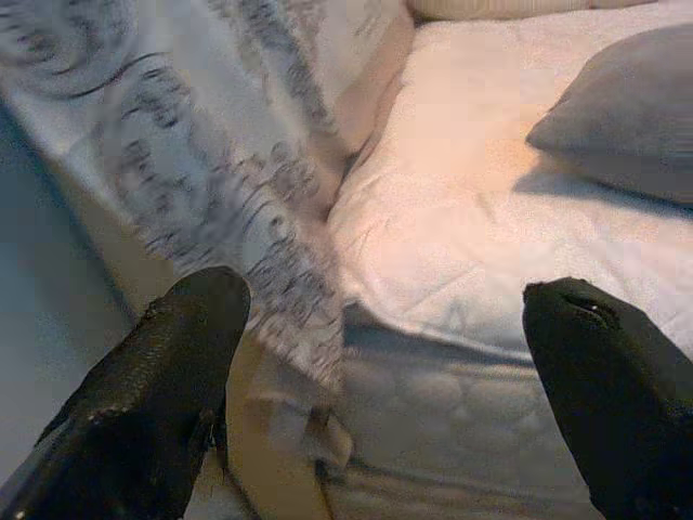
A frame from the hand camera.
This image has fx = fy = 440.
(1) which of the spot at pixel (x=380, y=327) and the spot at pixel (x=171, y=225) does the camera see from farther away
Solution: The spot at pixel (x=380, y=327)
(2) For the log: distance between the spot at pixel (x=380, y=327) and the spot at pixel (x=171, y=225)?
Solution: 22.6 cm
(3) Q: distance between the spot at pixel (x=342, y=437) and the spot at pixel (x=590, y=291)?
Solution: 49.9 cm
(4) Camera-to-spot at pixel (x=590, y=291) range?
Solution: 8.5 cm
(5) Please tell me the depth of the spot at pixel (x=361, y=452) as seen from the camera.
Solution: 55.9 cm
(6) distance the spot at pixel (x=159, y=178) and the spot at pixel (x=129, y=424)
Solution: 24.7 cm
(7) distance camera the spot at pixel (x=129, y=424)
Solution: 5.9 cm
